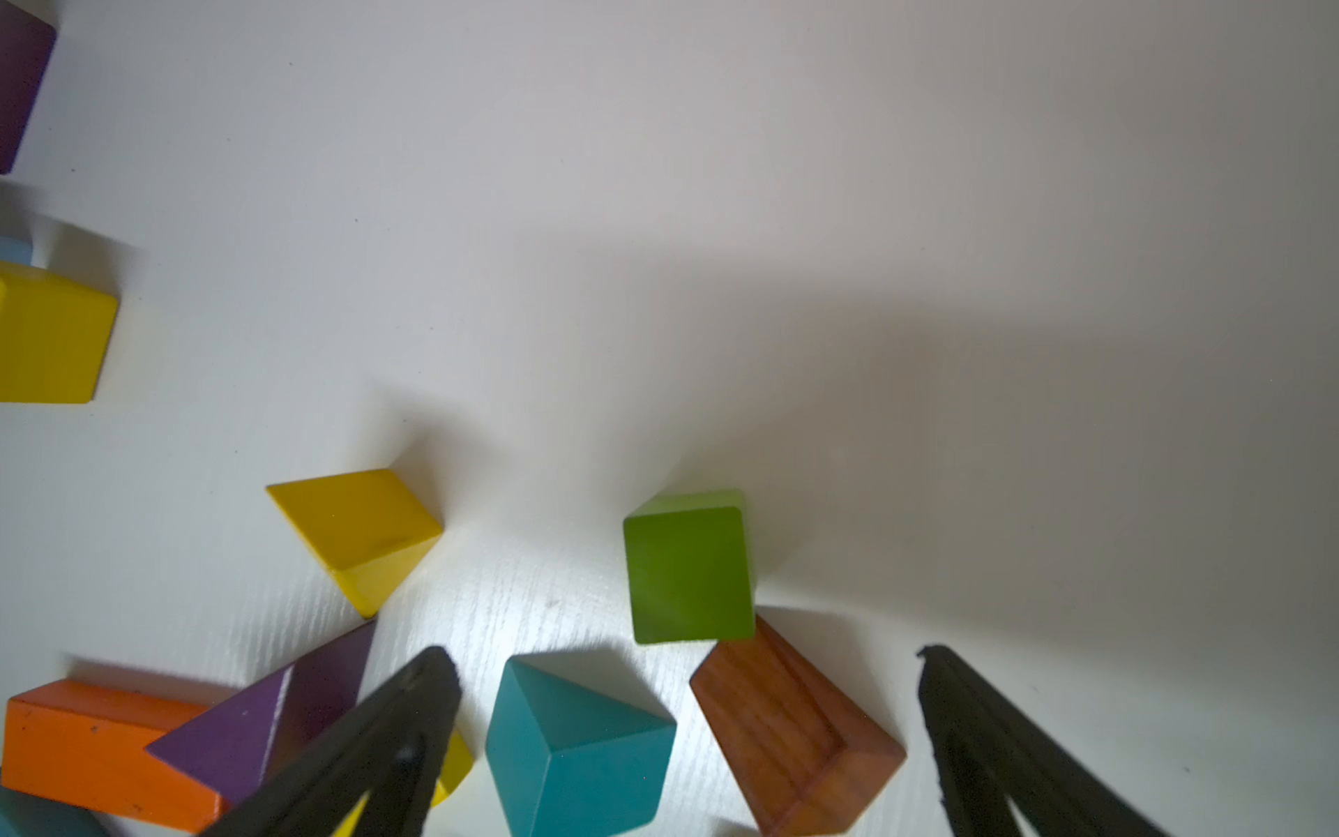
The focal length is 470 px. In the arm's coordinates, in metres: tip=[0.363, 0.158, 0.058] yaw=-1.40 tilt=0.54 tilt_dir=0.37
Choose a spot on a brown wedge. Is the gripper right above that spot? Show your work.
Brown wedge: at (796, 730)
Going straight down, the gripper lands at: (690, 637)
Error right in the image: about 0.027 m
Error up in the image: about -0.023 m
Image right, in the arm's axes = (cos(yaw), sin(yaw)) = (cos(-1.40), sin(-1.40)) = (0.170, -0.985)
Image up, in the arm's axes = (-sin(yaw), cos(yaw)) = (0.985, 0.170)
Move = error right * image right + error up * image up = 0.027 * (0.170, -0.985) + (-0.023) * (0.985, 0.170) = (-0.018, -0.031) m
New position = tip + move = (0.363, 0.158) + (-0.018, -0.031) = (0.345, 0.127) m
Length of the move = sqrt((-0.018)^2 + (-0.031)^2) = 0.036 m
Lined up (within 0.02 m)? 0.036 >= 0.02, so no
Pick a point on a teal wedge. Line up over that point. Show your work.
Teal wedge: at (580, 748)
Going straight down, the gripper lands at: (690, 637)
Error right in the image: about -0.030 m
Error up in the image: about -0.030 m
Image right, in the arm's axes = (cos(yaw), sin(yaw)) = (cos(-1.40), sin(-1.40)) = (0.170, -0.985)
Image up, in the arm's axes = (-sin(yaw), cos(yaw)) = (0.985, 0.170)
Move = error right * image right + error up * image up = -0.030 * (0.170, -0.985) + (-0.030) * (0.985, 0.170) = (-0.035, 0.024) m
New position = tip + move = (0.363, 0.158) + (-0.035, 0.024) = (0.328, 0.182) m
Length of the move = sqrt((-0.035)^2 + 0.024^2) = 0.042 m
Lined up before the move (within 0.02 m)? 0.042 >= 0.02, so no
